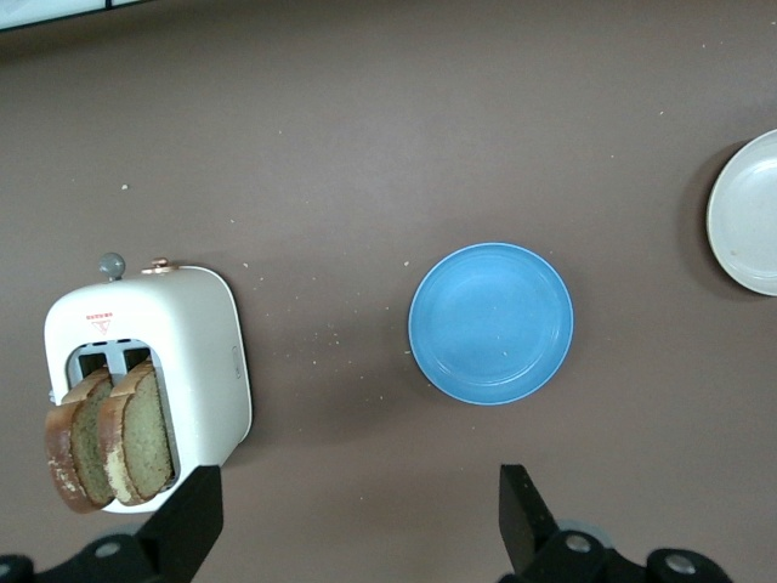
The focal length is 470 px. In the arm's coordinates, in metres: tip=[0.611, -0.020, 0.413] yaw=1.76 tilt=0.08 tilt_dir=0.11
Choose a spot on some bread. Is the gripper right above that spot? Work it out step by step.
Bread: at (117, 437)
Spot straight below the gripper: (386, 290)
Error right in the picture ~ -0.208 m
Error up in the picture ~ -0.077 m
Picture right, in the arm's axes = (cos(yaw), sin(yaw)) = (cos(1.76), sin(1.76)) = (-0.188, 0.982)
Picture up, in the arm's axes = (-sin(yaw), cos(yaw)) = (-0.982, -0.188)
Move = error right * picture right + error up * picture up = -0.208 * (-0.188, 0.982) + (-0.077) * (-0.982, -0.188) = (0.115, -0.190) m
Target = tip + move = (0.611, -0.020) + (0.115, -0.190) = (0.726, -0.210) m
Distance to move = sqrt(0.115**2 + (-0.190)**2) = 0.222 m
Lined up (within 0.02 m)? 0.222 >= 0.02, so no
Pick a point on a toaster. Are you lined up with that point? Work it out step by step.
Toaster: at (194, 363)
Spot straight below the gripper: (386, 290)
Error right in the picture ~ -0.179 m
Error up in the picture ~ -0.044 m
Picture right, in the arm's axes = (cos(yaw), sin(yaw)) = (cos(1.76), sin(1.76)) = (-0.188, 0.982)
Picture up, in the arm's axes = (-sin(yaw), cos(yaw)) = (-0.982, -0.188)
Move = error right * picture right + error up * picture up = -0.179 * (-0.188, 0.982) + (-0.044) * (-0.982, -0.188) = (0.077, -0.168) m
Target = tip + move = (0.611, -0.020) + (0.077, -0.168) = (0.688, -0.188) m
Distance to move = sqrt(0.077**2 + (-0.168)**2) = 0.185 m
Lined up (within 0.02 m)? 0.185 >= 0.02, so no
